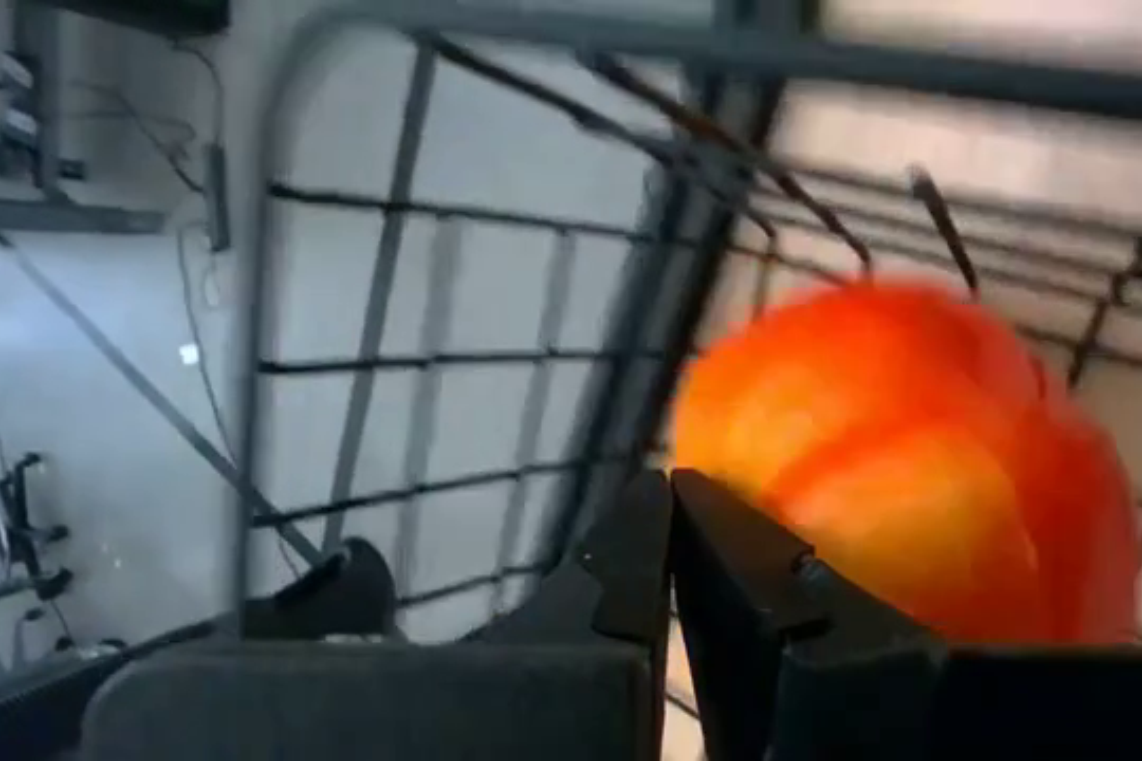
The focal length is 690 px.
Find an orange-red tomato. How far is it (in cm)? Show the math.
Pixel: (874, 413)
Edges: (743, 330), (1134, 586)
Apparent size = √((1134 − 743)² + (586 − 330)²) = 467 px
Physical size ≈ 7.2 cm
Distance from the camera = focal length × physical size ÷ apparent size = 690 × 7.2 ÷ 467 = 10.6 cm
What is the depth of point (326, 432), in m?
1.789
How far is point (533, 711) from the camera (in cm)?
3.6
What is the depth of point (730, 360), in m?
0.114
